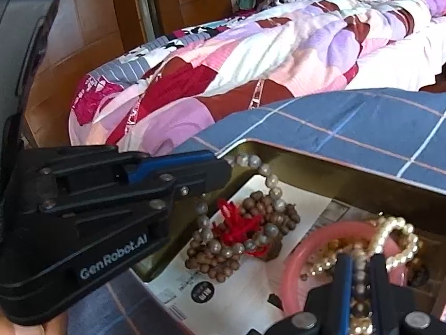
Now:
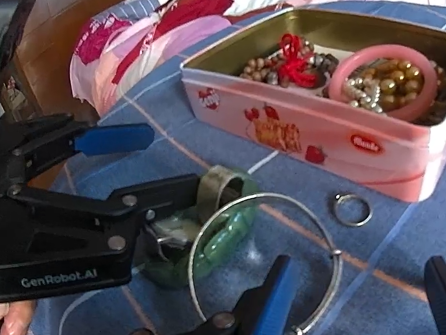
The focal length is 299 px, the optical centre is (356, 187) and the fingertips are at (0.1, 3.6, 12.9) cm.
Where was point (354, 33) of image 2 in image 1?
[320, 167]
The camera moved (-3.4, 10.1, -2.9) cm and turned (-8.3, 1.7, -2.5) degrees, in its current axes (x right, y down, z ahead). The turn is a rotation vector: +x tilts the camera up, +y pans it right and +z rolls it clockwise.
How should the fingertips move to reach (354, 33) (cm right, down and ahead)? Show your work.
Match in image 1: (320, 167)
Lens distortion: too large to triangulate
Estimated depth ≈ 25.7 cm
Right of the camera ≈ -0.1 cm
Down from the camera ≈ -14.7 cm
From the fingertips = (right, down, depth) − fingertips = (-0.1, -14.7, 25.7) − (0.1, 3.6, 12.9) = (-0.2, -18.3, 12.8) cm
If I closed now, would that point be between the fingertips? no
